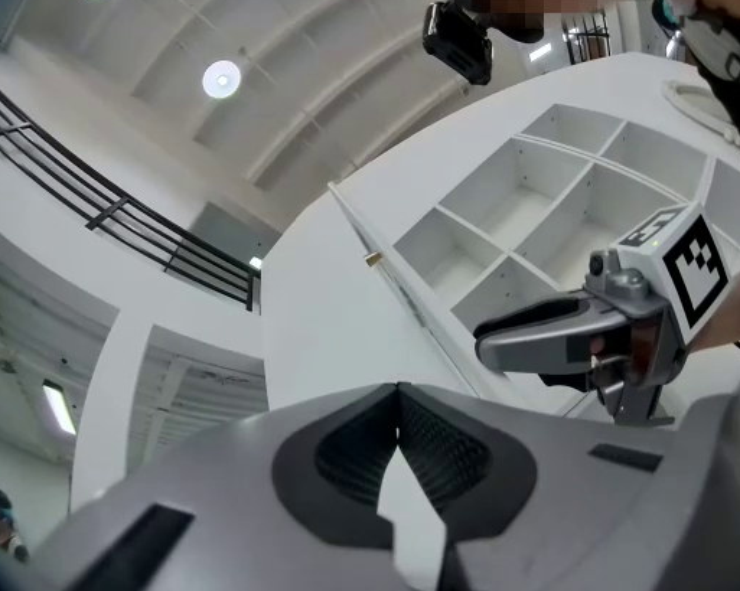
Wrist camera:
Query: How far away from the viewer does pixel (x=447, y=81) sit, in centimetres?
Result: The camera is 316.2 centimetres from pixel (x=447, y=81).
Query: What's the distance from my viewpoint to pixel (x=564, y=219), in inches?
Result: It's roughly 17.6 inches from the lens.
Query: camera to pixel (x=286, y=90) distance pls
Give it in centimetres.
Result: About 270.1 centimetres.
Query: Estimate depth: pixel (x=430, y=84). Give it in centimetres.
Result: The depth is 317.3 centimetres.
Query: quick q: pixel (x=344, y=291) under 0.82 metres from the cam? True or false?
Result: False
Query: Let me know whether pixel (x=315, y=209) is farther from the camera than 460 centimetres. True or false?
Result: False
